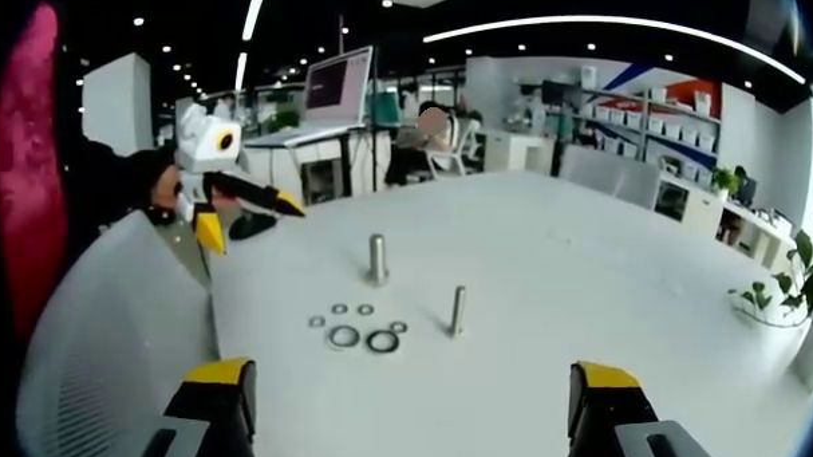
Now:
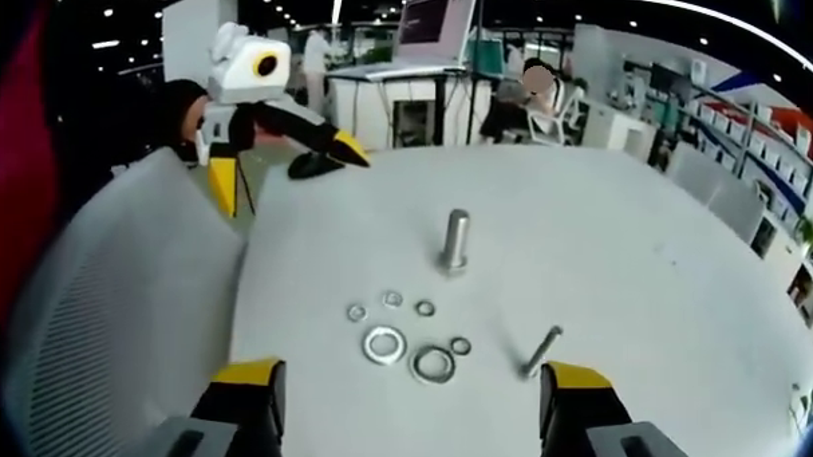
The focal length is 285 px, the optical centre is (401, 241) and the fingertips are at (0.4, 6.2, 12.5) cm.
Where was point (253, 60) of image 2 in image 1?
[217, 137]
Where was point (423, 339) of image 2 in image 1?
[370, 328]
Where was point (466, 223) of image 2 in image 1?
[383, 242]
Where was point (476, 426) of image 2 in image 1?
[425, 374]
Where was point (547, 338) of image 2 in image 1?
[455, 299]
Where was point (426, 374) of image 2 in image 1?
[377, 349]
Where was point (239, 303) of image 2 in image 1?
[219, 336]
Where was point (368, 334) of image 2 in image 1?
[329, 333]
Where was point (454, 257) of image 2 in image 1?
[379, 270]
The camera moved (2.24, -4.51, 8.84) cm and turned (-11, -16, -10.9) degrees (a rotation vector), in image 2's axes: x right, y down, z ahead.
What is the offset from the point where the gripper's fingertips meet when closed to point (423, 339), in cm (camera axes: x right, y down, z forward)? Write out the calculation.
Same point in image 1: (370, 328)
Lens distortion: small
With the camera's turn undone = (370, 328) rotated by (11, 16, 10.9) degrees = (439, 271)
Disparity in y = 271 - 339 = -68 px
Pixels from centre = 271 - 241 = 30 px
Depth = (focal length * move down - pixels from centre * move ahead) / disparity = (285 * (-4.51) - 30 * 8.84) / (-68) = (-1285.35 - 265.2) / (-68) = -1550.55 / (-68) = 22.8 cm
Right of the camera ~ 1.8 cm
Down from the camera ~ 8.2 cm
Offset = (right, down, depth) - fingertips = (1.8, 8.2, 22.8) - (0.4, 6.2, 12.5) = (1.4, 2.0, 10.3) cm
Between the fingers? no
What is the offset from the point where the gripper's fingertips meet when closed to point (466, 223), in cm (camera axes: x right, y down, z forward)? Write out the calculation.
Same point in image 1: (383, 242)
Lens distortion: small
With the camera's turn undone = (383, 242) rotated by (11, 16, 10.9) degrees = (469, 190)
Disparity in y = 190 - 223 = -33 px
Pixels from centre = 190 - 241 = -51 px
Depth = (focal length * move down - pixels from centre * move ahead) / disparity = (285 * (-4.51) - (-51) * 8.84) / (-33) = (-1285.35 - (-450.84)) / (-33) = -834.51 / (-33) = 25.3 cm
Right of the camera = (x - centre x) * depth / focal length = (466 - 401) * 25.3 / 285 = 5.8 cm
Down from the camera = (y - centre y) * depth / focal length = (223 - 241) * 25.3 / 285 = -1.6 cm
Offset = (right, down, depth) - fingertips = (5.8, -1.6, 25.3) - (0.4, 6.2, 12.5) = (5.4, -7.8, 12.8) cm
Between the fingers? no
